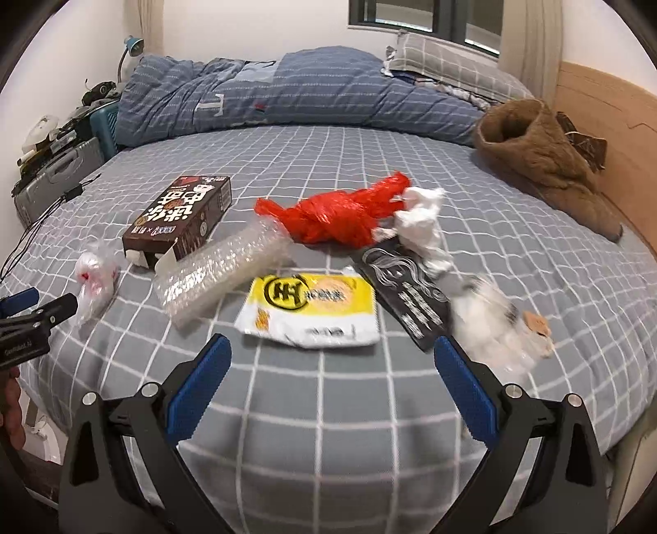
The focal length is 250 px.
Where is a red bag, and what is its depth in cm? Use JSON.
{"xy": [340, 214], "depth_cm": 24.1}
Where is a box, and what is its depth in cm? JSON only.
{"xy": [180, 217], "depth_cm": 24.2}
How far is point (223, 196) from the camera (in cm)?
31.4
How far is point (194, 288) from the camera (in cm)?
19.1
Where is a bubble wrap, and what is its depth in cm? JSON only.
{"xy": [221, 267], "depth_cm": 20.6}
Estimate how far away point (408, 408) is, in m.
0.151
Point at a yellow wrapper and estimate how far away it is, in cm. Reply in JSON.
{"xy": [313, 308], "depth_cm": 20.8}
